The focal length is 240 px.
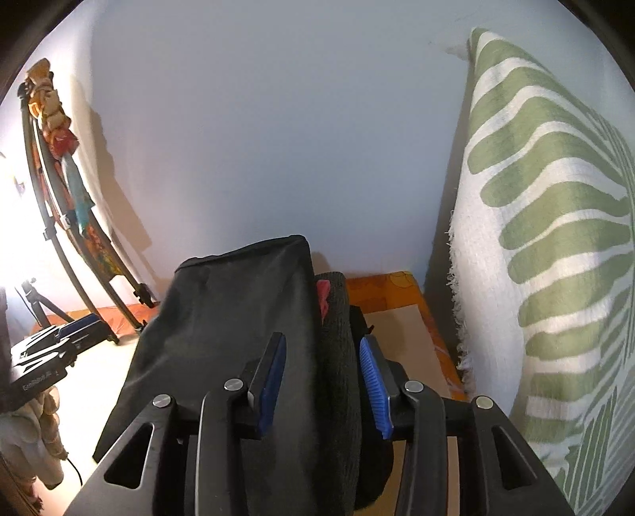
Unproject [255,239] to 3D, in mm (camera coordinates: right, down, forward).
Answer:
(-93, -50, 356)

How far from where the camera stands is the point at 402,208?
33.7cm

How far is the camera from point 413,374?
286 millimetres

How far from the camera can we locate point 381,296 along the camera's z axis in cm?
39.4

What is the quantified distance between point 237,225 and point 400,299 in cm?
28.0

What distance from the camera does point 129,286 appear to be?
1.273 feet

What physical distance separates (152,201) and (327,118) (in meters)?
0.269

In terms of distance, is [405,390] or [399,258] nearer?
[405,390]

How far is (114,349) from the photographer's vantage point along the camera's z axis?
32.8 centimetres

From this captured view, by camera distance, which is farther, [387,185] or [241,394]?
[387,185]

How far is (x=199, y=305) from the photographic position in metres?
0.216

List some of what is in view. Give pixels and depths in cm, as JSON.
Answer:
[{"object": "black pants", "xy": [222, 317], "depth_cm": 20.3}]

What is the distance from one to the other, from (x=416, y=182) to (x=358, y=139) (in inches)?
4.06

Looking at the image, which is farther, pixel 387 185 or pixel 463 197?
pixel 387 185

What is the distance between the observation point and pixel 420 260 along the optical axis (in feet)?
1.342

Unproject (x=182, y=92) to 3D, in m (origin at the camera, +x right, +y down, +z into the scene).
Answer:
(-0.162, -0.215, 0.198)

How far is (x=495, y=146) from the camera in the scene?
0.183 meters

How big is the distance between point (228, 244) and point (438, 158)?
1.092 ft
